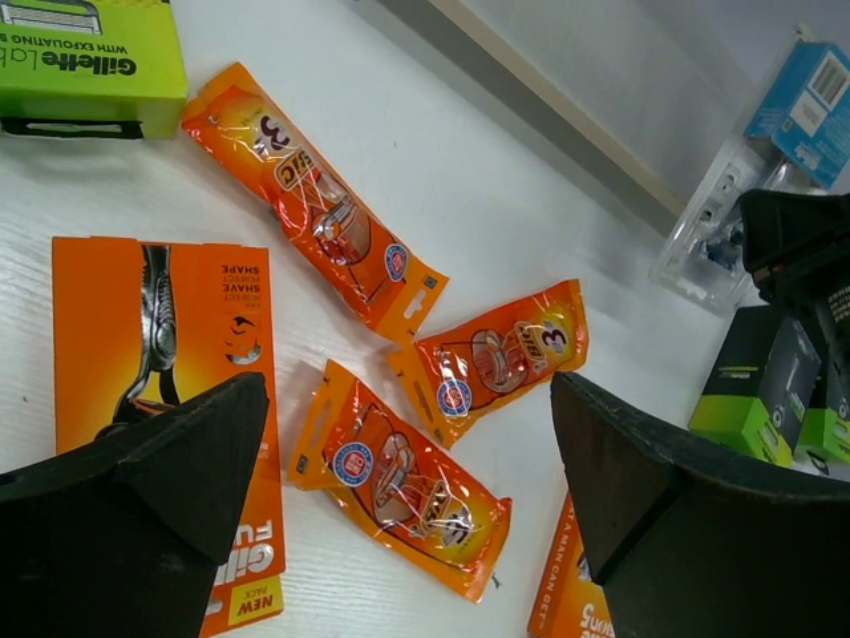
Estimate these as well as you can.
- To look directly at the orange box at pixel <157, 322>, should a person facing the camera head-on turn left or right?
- Right
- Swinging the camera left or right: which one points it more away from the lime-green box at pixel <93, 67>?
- Right
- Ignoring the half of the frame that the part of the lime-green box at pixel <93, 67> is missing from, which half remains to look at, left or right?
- Left
